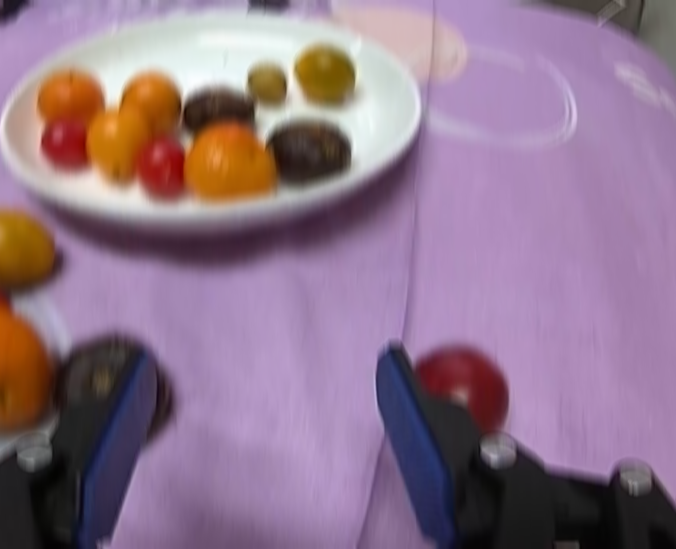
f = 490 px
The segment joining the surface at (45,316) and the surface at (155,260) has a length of 5.7 cm.
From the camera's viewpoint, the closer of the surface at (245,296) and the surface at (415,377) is the surface at (415,377).
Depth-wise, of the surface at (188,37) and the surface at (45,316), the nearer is the surface at (45,316).
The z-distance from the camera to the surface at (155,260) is 21.4 cm.
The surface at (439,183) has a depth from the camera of 26.6 cm.
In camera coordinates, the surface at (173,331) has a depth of 19.1 cm.
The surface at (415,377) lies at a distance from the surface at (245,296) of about 11.7 cm.
